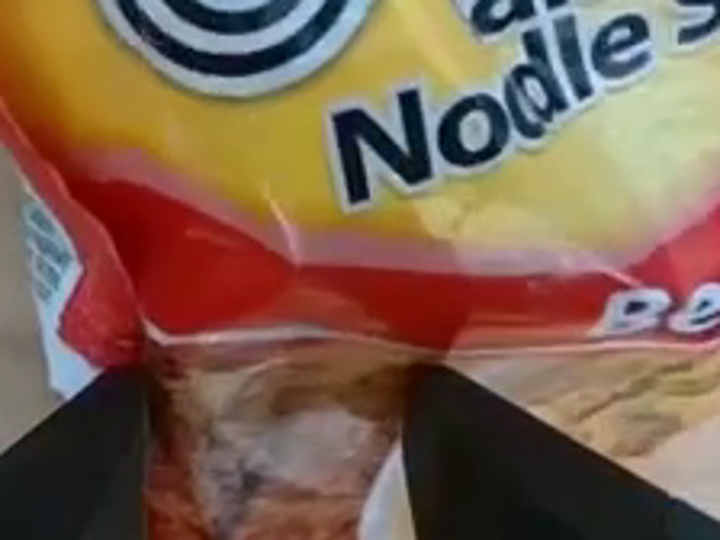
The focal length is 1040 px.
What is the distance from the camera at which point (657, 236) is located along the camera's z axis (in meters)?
0.101

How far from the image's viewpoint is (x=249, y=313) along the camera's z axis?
92 millimetres

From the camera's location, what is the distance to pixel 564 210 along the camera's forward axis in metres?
0.096

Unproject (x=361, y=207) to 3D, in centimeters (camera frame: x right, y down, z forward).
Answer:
(0.0, -0.5, 9.0)

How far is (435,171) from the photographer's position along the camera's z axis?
0.091 metres

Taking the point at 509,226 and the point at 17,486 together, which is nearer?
the point at 17,486

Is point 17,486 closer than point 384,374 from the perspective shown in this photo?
Yes

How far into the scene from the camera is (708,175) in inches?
4.01

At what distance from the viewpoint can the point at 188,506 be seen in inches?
4.16

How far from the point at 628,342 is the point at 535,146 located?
2.4cm

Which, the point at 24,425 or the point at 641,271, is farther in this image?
the point at 24,425

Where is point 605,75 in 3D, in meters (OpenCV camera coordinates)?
(0.021, -0.017, 0.095)

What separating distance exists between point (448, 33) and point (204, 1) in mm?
21

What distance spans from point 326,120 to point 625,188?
0.029 m

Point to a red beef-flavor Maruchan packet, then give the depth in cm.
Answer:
(522,53), 9.1 cm

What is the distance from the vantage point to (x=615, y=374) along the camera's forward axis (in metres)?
0.113

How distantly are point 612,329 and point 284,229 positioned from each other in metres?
0.034

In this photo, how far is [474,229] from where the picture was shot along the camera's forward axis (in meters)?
0.094
